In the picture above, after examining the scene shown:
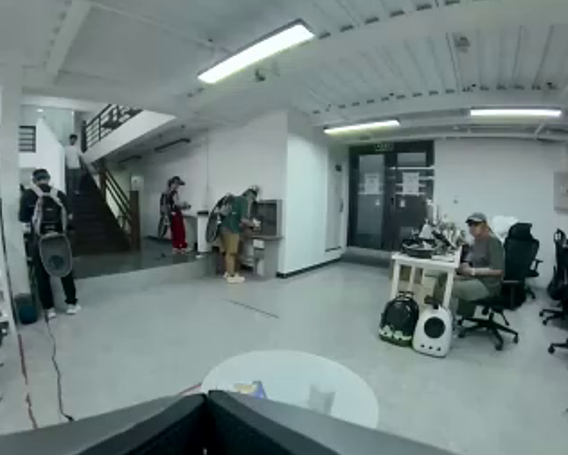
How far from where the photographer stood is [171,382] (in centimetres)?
144.7

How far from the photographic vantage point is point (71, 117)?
253.03 inches

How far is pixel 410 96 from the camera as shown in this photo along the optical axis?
12.400 ft

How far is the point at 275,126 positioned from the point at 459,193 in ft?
11.020

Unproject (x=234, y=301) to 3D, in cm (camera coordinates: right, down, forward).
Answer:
(-56.4, 86.7, 308.0)

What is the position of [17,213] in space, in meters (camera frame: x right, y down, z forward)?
(-2.590, -0.238, 1.882)

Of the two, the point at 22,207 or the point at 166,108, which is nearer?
the point at 22,207

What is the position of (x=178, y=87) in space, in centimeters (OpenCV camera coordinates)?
(-127.2, -187.0, 321.0)

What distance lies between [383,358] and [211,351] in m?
1.369

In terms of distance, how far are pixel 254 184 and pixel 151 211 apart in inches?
121.50

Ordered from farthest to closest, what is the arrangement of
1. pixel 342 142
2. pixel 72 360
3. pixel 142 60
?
1. pixel 342 142
2. pixel 142 60
3. pixel 72 360

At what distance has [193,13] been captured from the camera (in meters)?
1.909

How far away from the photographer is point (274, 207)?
168.21 inches

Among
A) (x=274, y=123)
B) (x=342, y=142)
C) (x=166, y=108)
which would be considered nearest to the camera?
(x=166, y=108)

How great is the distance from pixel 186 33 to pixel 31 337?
115.37 inches

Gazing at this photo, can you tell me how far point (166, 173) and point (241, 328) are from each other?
14.998ft

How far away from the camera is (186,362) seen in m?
1.697

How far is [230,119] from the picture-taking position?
4527 mm

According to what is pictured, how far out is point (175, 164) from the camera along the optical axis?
554.2 cm

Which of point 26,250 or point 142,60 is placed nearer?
point 26,250

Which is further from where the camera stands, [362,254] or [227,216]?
[362,254]

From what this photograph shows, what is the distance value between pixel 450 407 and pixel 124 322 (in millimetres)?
2701

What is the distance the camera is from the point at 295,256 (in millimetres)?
4510
